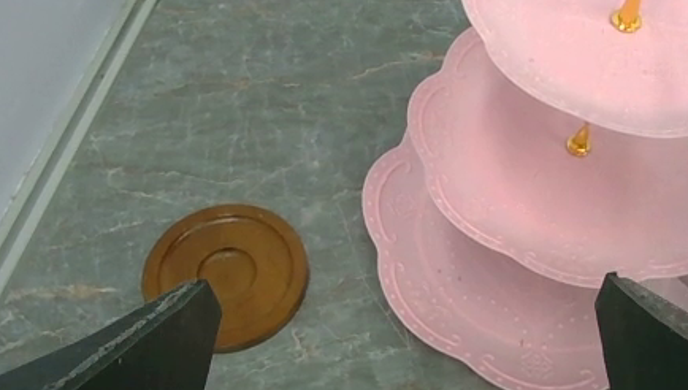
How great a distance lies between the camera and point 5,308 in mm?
478

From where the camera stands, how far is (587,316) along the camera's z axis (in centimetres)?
44.5

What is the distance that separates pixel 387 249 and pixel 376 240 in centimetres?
1.0

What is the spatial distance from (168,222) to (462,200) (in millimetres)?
236

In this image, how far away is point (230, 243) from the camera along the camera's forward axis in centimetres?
48.8

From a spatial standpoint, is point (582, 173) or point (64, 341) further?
point (64, 341)

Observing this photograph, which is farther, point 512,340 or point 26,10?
point 26,10

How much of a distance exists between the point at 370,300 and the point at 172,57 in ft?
0.95

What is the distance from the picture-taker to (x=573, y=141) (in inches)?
15.60

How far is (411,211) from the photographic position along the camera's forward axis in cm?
49.4

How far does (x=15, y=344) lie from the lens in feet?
1.52

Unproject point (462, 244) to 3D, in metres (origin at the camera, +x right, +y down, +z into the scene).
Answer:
(0.085, 0.036, 0.481)

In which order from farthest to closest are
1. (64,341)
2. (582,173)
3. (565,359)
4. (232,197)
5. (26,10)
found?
(26,10) > (232,197) > (64,341) > (565,359) > (582,173)

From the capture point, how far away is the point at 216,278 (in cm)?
47.6

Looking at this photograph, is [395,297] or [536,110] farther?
[395,297]

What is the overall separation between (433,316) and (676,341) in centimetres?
34.8

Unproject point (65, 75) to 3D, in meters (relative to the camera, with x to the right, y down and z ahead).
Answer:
(-0.243, -0.105, 0.635)

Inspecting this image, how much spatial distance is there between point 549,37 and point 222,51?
14.24 inches

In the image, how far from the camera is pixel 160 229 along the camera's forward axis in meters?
0.51

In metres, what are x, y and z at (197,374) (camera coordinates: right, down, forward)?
(-0.029, 0.036, 0.138)

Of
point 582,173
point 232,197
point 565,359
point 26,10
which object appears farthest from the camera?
point 26,10

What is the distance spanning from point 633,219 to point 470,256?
0.432 feet

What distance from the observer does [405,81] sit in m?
0.58
